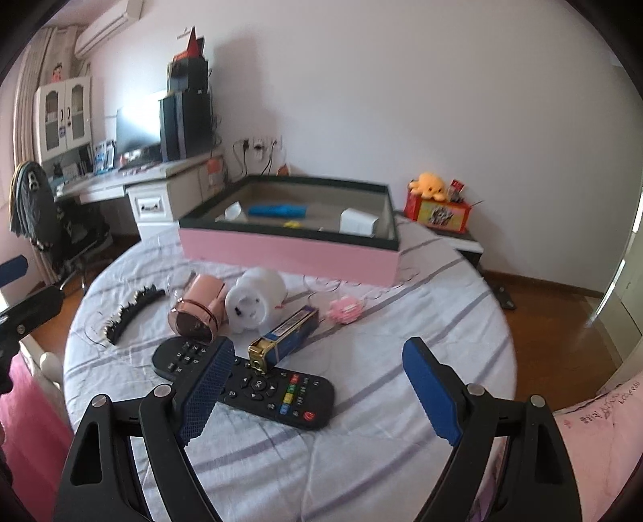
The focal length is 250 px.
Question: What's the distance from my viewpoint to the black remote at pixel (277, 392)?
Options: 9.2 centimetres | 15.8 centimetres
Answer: 15.8 centimetres

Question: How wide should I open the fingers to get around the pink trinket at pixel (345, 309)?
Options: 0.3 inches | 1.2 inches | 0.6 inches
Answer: 1.2 inches

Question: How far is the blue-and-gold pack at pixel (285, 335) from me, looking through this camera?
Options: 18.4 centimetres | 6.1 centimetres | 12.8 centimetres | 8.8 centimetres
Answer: 18.4 centimetres

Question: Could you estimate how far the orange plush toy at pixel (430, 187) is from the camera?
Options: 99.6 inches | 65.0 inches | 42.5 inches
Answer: 42.5 inches

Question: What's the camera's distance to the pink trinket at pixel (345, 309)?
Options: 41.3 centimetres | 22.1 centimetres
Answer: 22.1 centimetres

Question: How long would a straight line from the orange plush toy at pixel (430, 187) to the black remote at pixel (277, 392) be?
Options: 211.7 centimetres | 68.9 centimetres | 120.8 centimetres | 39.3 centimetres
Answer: 120.8 centimetres

